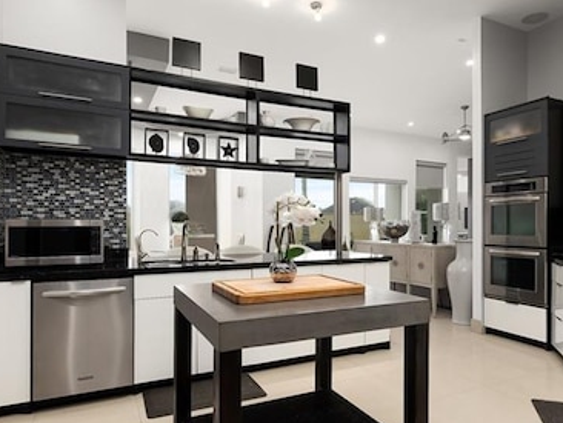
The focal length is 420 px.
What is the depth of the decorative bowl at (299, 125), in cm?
406.6
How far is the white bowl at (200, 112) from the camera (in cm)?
366.6
